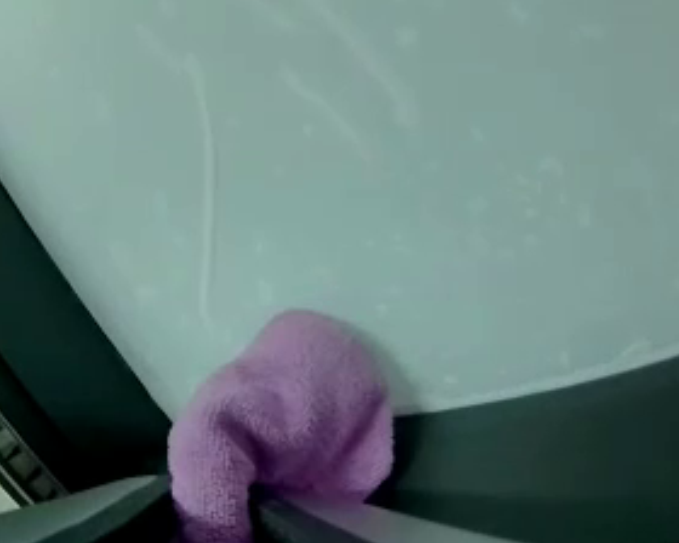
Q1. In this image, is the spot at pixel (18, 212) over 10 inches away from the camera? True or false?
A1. false

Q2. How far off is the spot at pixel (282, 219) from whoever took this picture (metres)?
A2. About 0.106 metres from the camera.

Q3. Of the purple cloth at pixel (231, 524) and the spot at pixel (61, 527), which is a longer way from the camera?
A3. It would be the purple cloth at pixel (231, 524).

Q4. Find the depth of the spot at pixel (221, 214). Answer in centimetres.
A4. Depth: 11.1 centimetres.

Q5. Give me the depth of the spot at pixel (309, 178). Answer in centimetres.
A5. Its depth is about 9.7 centimetres.

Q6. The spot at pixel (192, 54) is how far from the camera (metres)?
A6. I'd say 0.087 metres.

